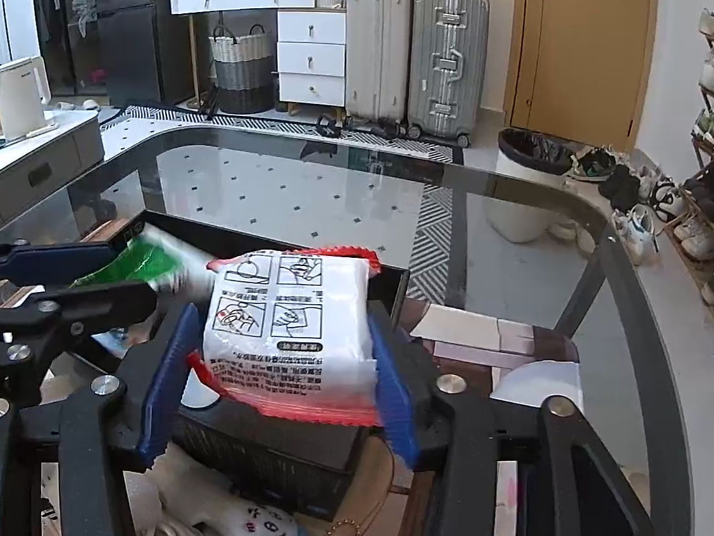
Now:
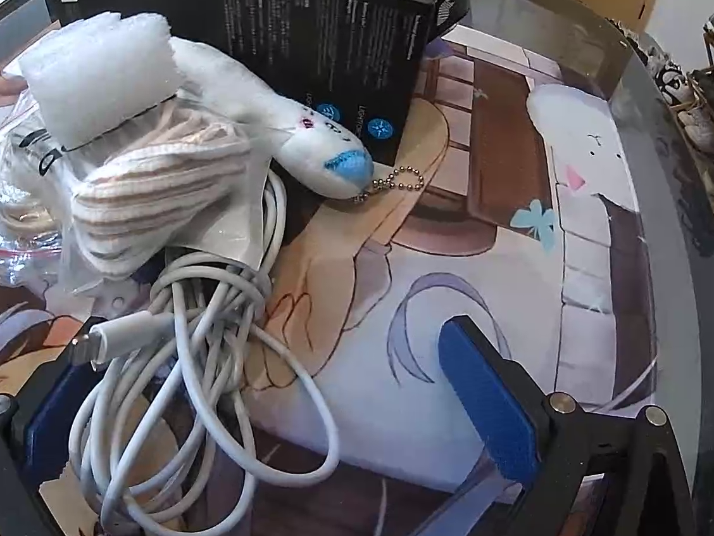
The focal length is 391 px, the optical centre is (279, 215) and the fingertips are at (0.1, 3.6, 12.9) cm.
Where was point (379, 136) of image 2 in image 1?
[317, 512]
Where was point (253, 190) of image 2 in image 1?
out of view
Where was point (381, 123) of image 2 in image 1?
[318, 508]
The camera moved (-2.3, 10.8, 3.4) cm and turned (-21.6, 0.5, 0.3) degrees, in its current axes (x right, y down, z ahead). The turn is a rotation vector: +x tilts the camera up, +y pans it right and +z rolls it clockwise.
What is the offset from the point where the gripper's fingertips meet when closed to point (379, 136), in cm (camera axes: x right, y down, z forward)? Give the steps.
Match in image 1: (317, 512)
Lens distortion: too large to triangulate
Estimated depth ≈ 15.2 cm
Right of the camera ≈ 4.0 cm
Down from the camera ≈ -3.2 cm
Offset = (right, down, depth) − fingertips = (4.0, -3.2, 15.2) − (0.1, 3.6, 12.9) = (3.9, -6.8, 2.3) cm
Between the fingers? no
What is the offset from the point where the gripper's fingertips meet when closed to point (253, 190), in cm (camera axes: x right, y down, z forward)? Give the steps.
Match in image 1: out of view, so can't triangulate
Estimated depth ≈ 11.5 cm
Right of the camera = (x − centre x) × depth / focal length = (253 − 279) × 11.5 / 391 = -0.8 cm
Down from the camera = (y − centre y) × depth / focal length = (190 − 215) × 11.5 / 391 = -0.7 cm
Offset = (right, down, depth) − fingertips = (-0.8, -0.7, 11.5) − (0.1, 3.6, 12.9) = (-0.9, -4.3, -1.4) cm
Between the fingers? no
